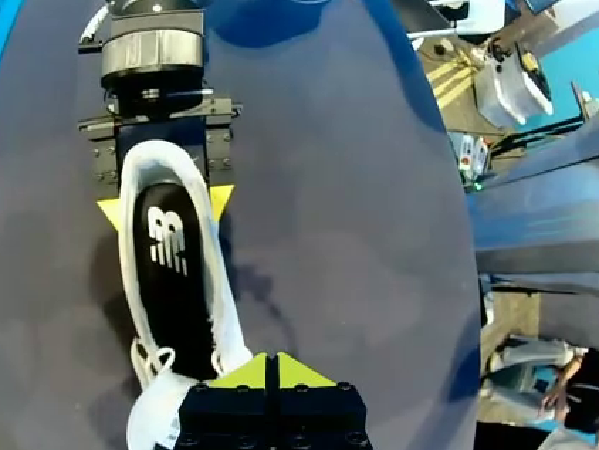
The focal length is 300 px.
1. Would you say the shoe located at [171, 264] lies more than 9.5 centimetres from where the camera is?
Yes
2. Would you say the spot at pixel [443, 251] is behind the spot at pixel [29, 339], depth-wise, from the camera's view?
Yes
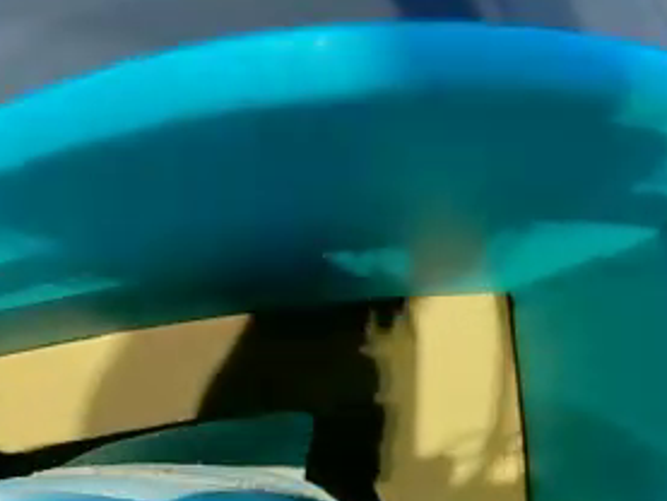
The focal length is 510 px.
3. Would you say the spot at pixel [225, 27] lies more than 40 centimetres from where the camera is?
No
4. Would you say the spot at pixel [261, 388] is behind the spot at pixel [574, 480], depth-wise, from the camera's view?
Yes
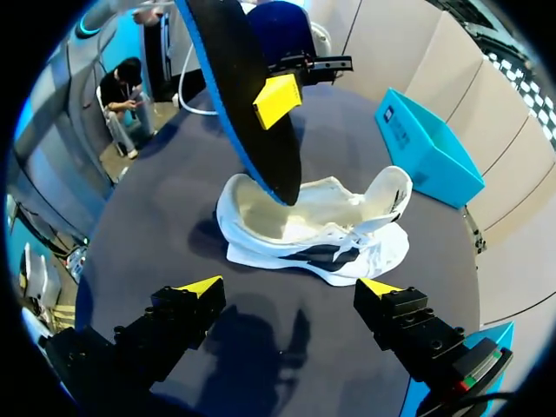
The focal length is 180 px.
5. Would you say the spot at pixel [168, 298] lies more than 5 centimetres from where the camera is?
Yes
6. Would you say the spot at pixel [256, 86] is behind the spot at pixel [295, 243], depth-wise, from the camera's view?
No
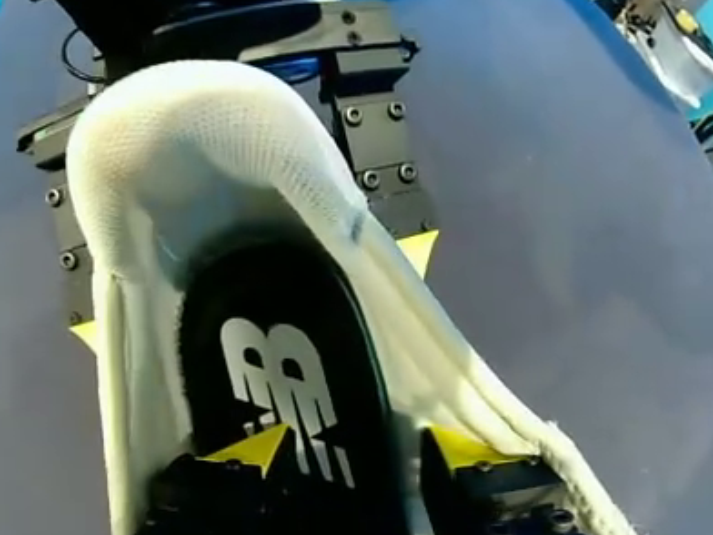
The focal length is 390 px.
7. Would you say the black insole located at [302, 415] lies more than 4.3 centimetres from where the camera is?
Yes
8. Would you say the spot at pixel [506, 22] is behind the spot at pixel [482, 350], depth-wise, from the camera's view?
Yes
